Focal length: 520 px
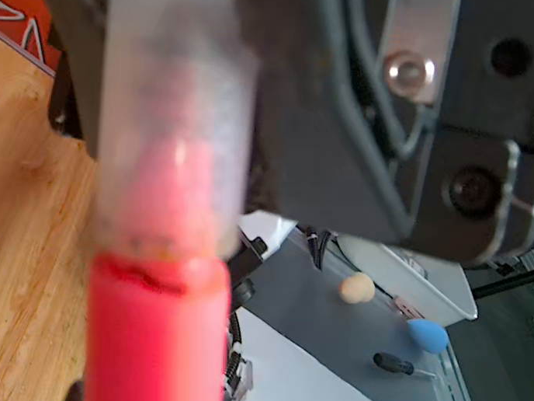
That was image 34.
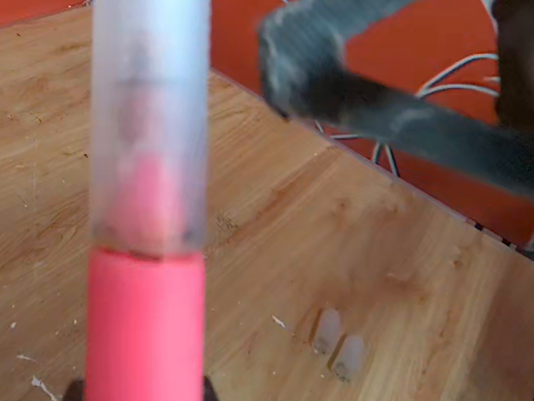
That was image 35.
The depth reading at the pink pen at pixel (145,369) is 6cm.
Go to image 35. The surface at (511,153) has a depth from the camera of 12cm.
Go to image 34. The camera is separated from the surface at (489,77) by 10cm.
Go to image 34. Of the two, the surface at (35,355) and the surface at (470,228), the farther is the surface at (35,355).
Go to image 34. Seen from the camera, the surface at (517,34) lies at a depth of 10cm.
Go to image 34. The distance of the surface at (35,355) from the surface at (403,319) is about 62cm.
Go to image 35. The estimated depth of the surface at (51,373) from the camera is 37cm.
